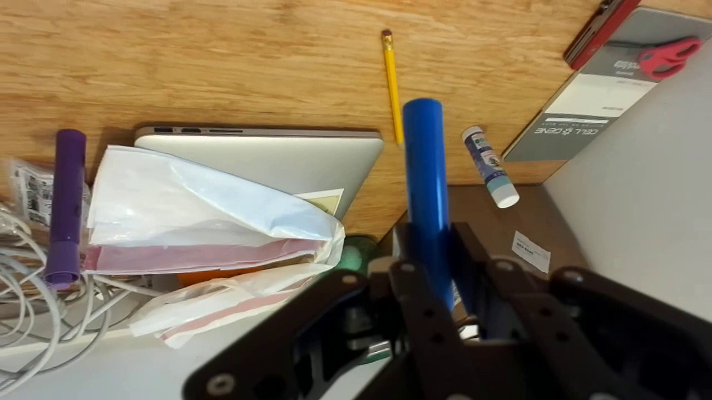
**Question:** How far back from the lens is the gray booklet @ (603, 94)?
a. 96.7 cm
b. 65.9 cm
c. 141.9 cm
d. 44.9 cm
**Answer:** d.

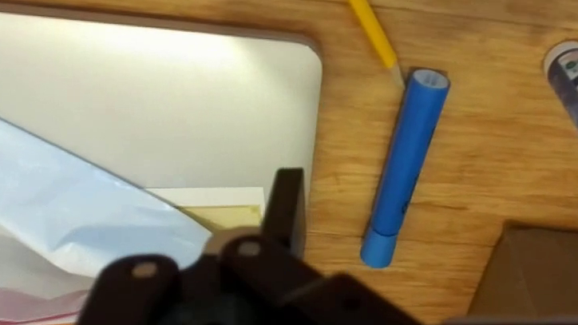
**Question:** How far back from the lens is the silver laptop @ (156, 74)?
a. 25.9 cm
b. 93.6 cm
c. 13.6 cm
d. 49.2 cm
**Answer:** a.

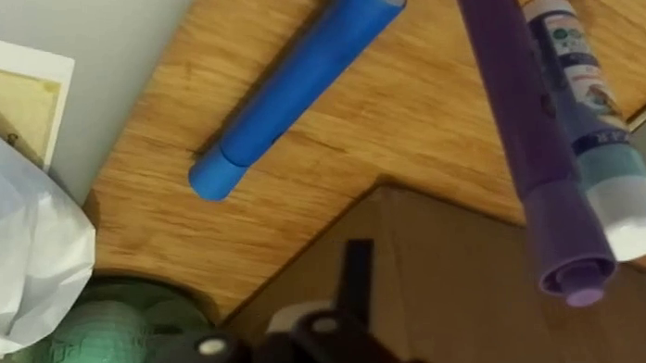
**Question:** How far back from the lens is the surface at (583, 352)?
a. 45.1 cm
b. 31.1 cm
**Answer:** b.

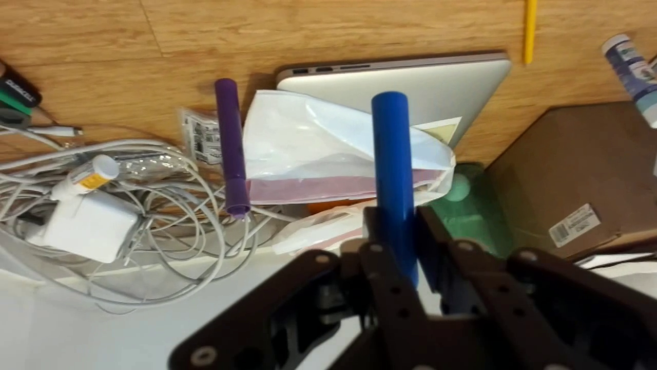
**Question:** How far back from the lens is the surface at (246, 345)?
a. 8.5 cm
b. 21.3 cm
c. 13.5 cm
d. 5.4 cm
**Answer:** a.

